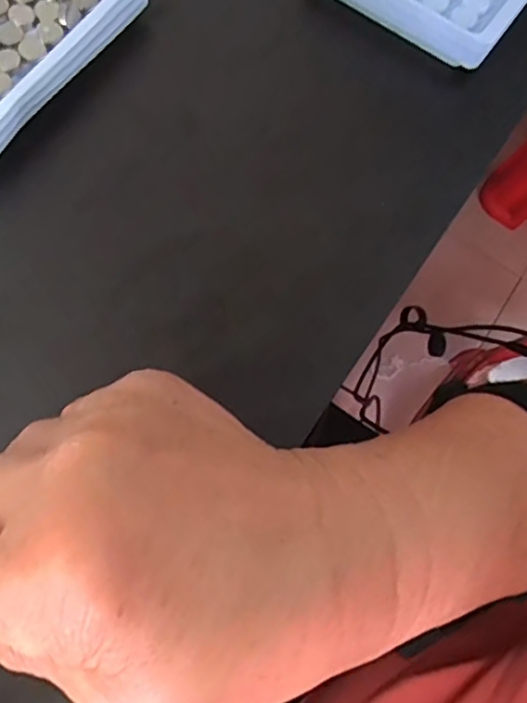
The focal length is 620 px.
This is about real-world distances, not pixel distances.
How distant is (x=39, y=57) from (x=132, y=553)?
8.48 inches

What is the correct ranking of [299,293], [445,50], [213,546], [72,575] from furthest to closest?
1. [445,50]
2. [299,293]
3. [213,546]
4. [72,575]

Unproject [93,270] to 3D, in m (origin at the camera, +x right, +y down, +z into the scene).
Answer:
(-0.071, -0.034, 0.253)

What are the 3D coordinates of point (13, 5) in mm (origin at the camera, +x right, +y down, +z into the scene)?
(-110, -152, 255)

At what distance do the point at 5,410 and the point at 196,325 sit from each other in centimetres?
8.0

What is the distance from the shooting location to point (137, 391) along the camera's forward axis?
6.86 inches

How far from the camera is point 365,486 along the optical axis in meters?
0.19

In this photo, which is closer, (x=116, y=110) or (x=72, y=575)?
(x=72, y=575)

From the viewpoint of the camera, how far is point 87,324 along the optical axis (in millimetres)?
248

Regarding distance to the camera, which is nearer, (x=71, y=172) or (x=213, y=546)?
(x=213, y=546)

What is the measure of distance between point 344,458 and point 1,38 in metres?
0.22

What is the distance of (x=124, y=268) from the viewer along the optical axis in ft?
0.83

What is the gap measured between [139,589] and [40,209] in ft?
0.59

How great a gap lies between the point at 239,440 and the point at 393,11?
0.22 m

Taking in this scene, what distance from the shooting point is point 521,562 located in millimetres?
207

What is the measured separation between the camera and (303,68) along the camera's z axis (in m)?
0.29

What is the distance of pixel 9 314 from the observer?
246mm

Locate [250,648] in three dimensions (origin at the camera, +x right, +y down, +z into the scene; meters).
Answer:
(-0.003, 0.066, 0.147)

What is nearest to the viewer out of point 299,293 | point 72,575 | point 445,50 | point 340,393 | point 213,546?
point 72,575

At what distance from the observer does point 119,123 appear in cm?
27.8

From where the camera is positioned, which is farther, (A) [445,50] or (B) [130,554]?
(A) [445,50]

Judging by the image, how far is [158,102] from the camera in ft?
0.92

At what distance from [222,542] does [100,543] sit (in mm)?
31
